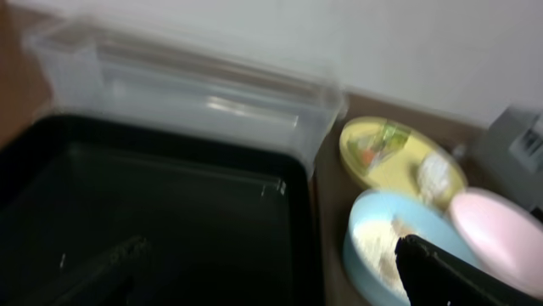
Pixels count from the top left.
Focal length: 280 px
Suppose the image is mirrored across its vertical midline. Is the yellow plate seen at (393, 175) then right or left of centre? left
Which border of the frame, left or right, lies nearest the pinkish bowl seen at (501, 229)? right
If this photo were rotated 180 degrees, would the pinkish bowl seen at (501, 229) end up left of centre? yes
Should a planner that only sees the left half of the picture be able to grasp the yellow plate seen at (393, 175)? no
